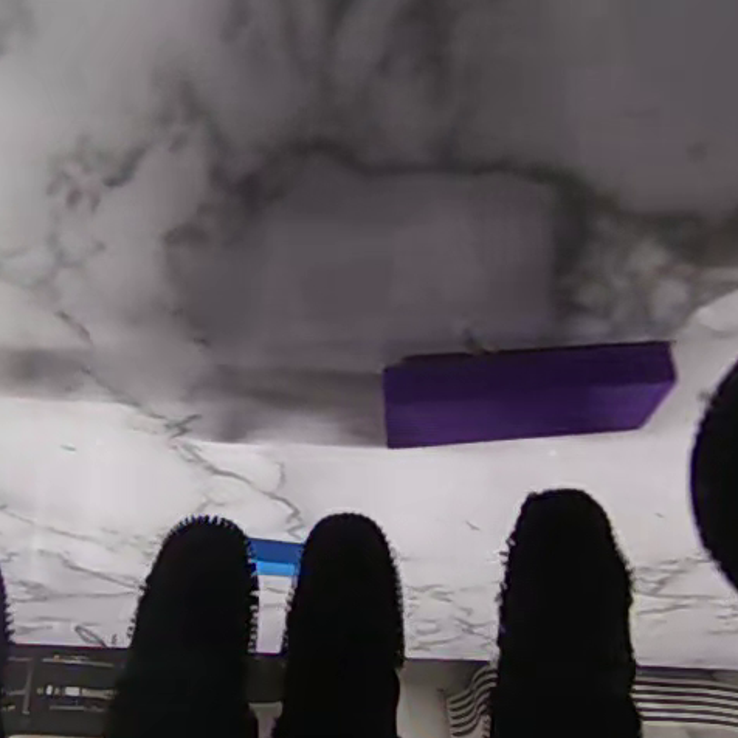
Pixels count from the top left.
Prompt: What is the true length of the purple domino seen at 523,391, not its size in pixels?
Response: About 4.4 centimeters.

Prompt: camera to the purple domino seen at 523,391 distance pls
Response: 13.0 centimeters, roughly.

